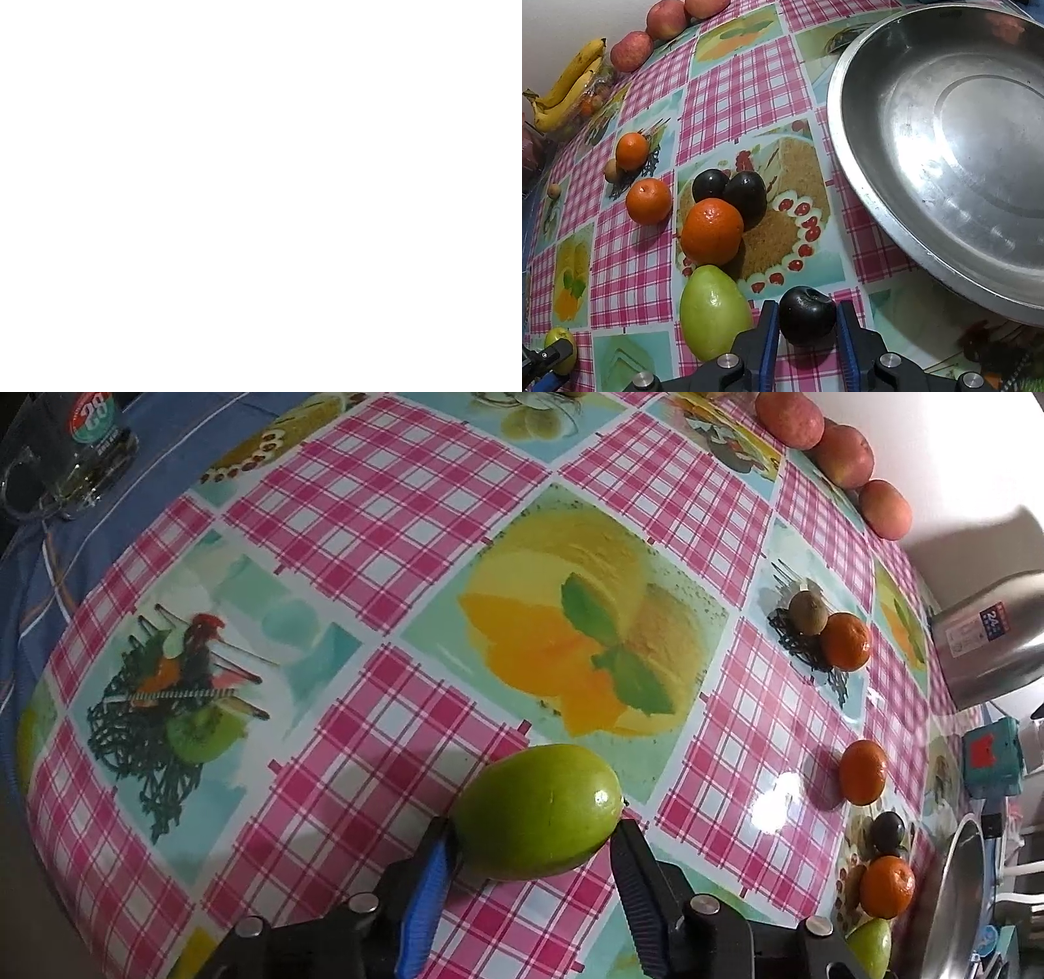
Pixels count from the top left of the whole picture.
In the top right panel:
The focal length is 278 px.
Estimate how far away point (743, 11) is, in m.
0.29
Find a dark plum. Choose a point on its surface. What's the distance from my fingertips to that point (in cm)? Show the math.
Where the fingertips would meet: at (807, 313), depth ≈ 12.9 cm
Dark plum: at (807, 314), depth ≈ 11.7 cm
Forward = object depth - fingertip depth = 11.7 - 12.9 = -1.2 cm
Right of the fingertips ≈ 0.0 cm
Down from the fingertips ≈ -0.3 cm
Distance = √(forward² + right² + down²) = √((-1.2)² + 0.0² + (-0.3)²) = 1.2 cm
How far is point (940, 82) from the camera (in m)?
0.16
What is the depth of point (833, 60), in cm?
19.3
